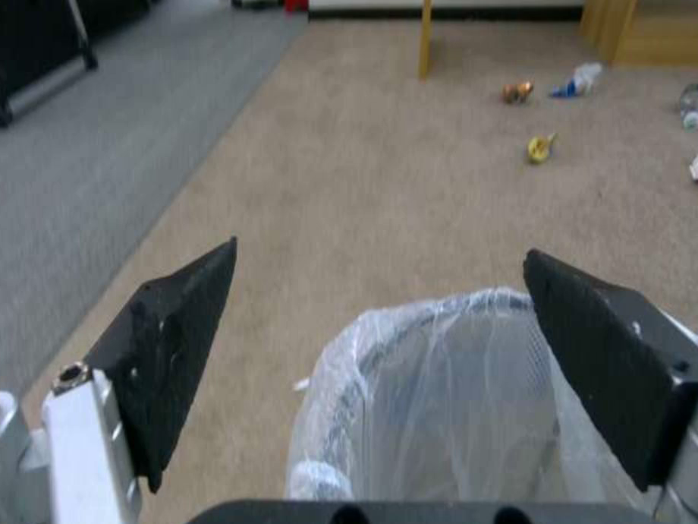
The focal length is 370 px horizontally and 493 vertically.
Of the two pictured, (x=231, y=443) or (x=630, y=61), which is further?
(x=630, y=61)

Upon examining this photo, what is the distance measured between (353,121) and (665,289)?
30.56 inches

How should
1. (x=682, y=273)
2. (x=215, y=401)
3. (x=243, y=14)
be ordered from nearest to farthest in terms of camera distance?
1. (x=215, y=401)
2. (x=682, y=273)
3. (x=243, y=14)

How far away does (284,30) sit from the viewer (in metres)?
1.72

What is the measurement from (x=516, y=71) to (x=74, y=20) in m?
1.65

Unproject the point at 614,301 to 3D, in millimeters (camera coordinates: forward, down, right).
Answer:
(90, 7, 67)

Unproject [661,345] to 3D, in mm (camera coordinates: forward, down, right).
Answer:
(78, 14, 68)

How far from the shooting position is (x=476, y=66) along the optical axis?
1301 millimetres

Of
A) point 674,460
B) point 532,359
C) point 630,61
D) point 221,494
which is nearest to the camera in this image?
point 674,460

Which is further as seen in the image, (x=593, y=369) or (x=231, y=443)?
(x=231, y=443)

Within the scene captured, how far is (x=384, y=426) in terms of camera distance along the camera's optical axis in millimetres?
239

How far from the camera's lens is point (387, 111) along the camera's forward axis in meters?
1.10

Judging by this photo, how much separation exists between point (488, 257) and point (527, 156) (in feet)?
1.11

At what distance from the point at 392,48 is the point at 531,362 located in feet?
4.62

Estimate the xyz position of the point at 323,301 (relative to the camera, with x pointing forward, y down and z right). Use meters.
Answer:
(0.621, 0.050, -0.042)

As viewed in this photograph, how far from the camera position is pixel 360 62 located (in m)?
1.39

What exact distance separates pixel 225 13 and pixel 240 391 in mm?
1967

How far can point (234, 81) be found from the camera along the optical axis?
1.33m

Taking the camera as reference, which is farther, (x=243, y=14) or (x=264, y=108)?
(x=243, y=14)

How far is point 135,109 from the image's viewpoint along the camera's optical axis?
1.21m

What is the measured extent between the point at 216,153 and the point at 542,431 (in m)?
0.94

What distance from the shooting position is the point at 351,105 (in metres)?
1.14

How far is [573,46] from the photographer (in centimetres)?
138.9
